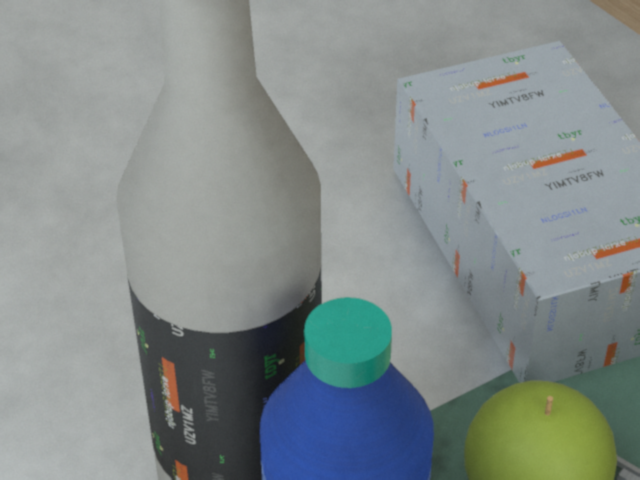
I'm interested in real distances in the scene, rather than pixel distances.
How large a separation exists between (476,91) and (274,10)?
213mm

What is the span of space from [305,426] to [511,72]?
12.83 inches

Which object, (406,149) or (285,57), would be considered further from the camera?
(285,57)

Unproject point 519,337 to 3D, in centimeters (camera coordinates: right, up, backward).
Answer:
(9.6, -4.7, -67.4)

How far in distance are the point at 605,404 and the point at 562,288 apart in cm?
7.4

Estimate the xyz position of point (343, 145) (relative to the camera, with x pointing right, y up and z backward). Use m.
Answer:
(0.014, 0.055, -0.816)

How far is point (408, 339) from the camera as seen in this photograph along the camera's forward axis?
0.71 metres

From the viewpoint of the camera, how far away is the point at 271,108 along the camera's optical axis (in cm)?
49.0

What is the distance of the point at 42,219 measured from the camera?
2.539ft

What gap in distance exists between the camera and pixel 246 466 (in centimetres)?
57.8

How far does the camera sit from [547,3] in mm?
914

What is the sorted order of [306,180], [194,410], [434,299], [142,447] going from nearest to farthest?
[306,180]
[194,410]
[142,447]
[434,299]

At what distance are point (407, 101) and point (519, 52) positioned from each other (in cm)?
7.3

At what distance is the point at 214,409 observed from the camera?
0.55 metres

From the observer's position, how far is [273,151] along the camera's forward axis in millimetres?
488

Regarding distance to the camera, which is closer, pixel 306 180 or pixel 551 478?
pixel 306 180

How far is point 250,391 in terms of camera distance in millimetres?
544
